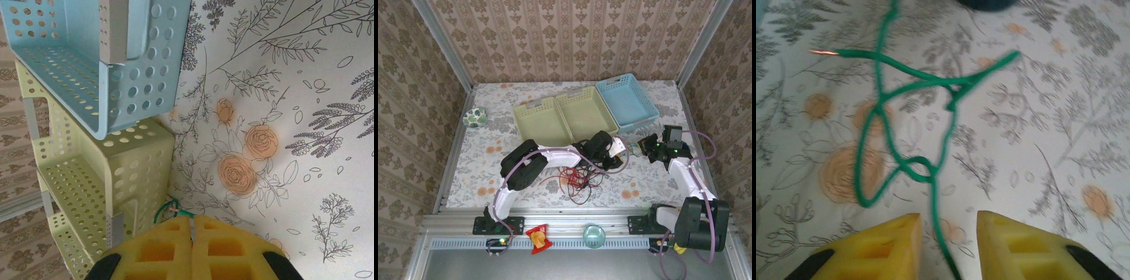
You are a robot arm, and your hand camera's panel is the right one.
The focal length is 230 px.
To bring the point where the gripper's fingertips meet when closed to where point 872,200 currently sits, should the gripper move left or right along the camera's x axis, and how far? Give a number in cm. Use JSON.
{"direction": "left", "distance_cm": 4.5}

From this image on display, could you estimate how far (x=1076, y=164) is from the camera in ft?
0.53

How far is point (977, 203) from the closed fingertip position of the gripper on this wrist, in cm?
5.2

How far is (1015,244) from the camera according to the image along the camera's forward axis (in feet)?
0.24

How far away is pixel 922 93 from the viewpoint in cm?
17.2

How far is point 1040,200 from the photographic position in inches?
5.82

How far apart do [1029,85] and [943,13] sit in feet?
0.35

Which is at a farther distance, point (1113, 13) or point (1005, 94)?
point (1113, 13)

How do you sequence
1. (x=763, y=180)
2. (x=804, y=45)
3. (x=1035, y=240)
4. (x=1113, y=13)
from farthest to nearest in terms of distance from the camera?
(x=1113, y=13)
(x=804, y=45)
(x=763, y=180)
(x=1035, y=240)

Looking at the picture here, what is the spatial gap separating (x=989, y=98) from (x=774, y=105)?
15.4cm

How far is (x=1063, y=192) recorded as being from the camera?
0.499 feet

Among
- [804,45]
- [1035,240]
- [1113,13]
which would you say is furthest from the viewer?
[1113,13]

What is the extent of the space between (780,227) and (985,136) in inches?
5.34

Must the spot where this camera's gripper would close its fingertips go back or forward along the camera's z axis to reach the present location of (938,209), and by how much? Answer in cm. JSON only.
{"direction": "forward", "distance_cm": 4.4}

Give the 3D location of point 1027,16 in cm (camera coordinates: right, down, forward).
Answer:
(8.3, -12.5, 22.8)

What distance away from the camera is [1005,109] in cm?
17.5

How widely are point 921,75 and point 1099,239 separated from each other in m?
0.17

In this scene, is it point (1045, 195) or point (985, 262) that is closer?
point (985, 262)

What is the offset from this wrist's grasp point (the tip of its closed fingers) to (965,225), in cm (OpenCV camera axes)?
(1.1, 1.7, 4.2)

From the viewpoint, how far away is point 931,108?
16.8cm

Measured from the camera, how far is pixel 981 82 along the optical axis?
0.18m

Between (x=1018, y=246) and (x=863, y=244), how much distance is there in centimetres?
4.9

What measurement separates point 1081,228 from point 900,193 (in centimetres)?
11.6

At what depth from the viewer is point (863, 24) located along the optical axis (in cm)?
19.6

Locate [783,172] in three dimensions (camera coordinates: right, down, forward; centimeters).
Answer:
(-9.7, 1.9, 13.6)

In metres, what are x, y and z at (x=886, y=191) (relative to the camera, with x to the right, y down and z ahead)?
(-0.036, 0.031, 0.139)

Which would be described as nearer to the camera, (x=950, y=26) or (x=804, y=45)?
(x=804, y=45)
